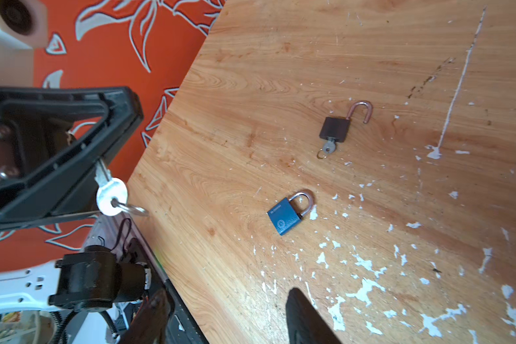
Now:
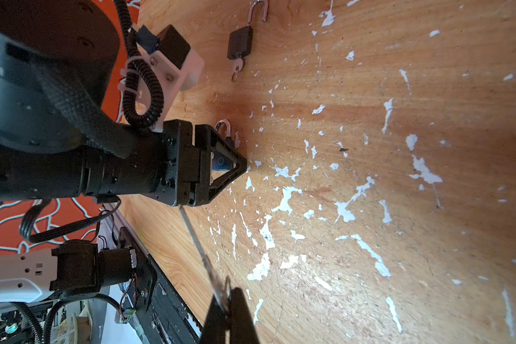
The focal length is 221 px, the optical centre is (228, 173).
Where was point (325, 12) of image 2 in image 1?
[432, 147]
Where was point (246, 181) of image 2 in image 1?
[319, 255]
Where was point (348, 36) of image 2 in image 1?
[453, 178]
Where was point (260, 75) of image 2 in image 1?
[351, 166]
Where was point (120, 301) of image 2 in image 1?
[116, 318]
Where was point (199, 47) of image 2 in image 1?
[279, 108]
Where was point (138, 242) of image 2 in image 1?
[153, 261]
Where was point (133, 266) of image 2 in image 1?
[146, 287]
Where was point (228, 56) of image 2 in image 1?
[321, 135]
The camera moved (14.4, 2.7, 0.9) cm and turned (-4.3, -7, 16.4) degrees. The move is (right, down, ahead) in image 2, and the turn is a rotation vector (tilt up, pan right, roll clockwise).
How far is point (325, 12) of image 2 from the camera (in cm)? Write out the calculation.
In image 1: (432, 147)
Lens distortion: small, but non-square pixels can throw off triangulation
Depth ≈ 20.0 cm
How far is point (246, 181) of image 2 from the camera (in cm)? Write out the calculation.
In image 1: (319, 255)
Lens distortion: small
Without the rotation = (319, 255) rotated by (4.3, 7, -16.4) degrees = (368, 208)
Shift in x = 368 - 246 = 122 px
Pixels from centre = 368 - 228 = 140 px
Depth = (focal length * move right - pixels from centre * move ahead) / shift = (221 * 14.4 - 140 * 0.9) / 122 = (3182.4 - 126) / 122 = 3056.4 / 122 = 25.1 cm
